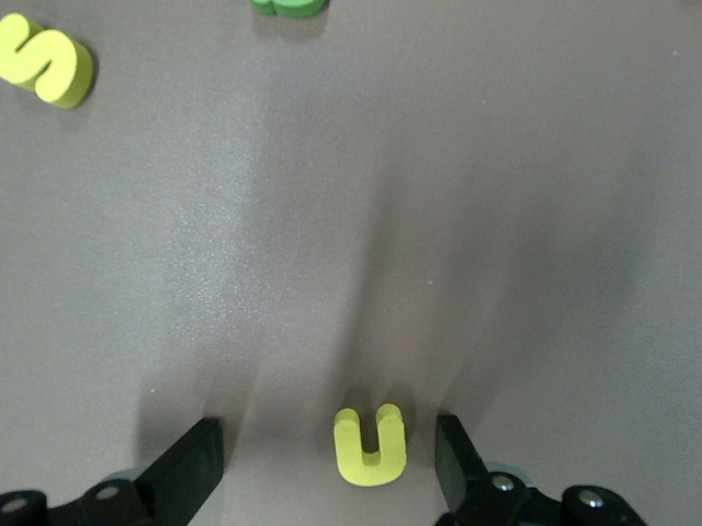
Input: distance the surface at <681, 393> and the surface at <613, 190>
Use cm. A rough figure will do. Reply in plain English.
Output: The distance of the surface at <681, 393> from the surface at <613, 190> is about 7 cm.
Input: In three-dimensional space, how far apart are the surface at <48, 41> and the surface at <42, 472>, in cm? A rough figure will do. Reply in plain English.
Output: The direct distance between the surface at <48, 41> and the surface at <42, 472> works out to 14 cm.
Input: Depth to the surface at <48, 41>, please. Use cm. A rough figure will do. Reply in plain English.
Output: Along the camera's viewing axis, the surface at <48, 41> is 12 cm out.
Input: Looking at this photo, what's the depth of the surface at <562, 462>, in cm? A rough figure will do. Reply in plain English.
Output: The surface at <562, 462> appears at a camera distance of 15 cm.
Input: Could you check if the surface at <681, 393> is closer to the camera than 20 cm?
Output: Yes
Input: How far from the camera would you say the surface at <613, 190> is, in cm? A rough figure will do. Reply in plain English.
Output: The camera is separated from the surface at <613, 190> by 14 cm.
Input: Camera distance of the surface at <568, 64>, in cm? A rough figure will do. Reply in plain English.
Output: The distance from the camera to the surface at <568, 64> is 13 cm.
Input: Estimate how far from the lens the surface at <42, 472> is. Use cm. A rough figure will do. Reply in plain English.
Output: The estimated depth of the surface at <42, 472> from the camera is 14 cm.
